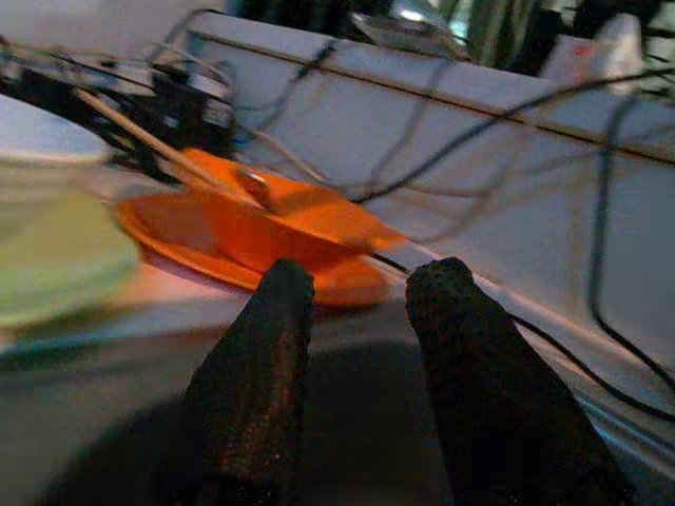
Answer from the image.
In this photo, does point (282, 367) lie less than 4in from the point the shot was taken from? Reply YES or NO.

YES

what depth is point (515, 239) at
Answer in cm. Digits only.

43.0

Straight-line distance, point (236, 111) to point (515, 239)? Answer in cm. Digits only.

48.7

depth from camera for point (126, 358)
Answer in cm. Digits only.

18.7

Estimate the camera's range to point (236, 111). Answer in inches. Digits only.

27.4

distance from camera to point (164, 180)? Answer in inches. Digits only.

19.7

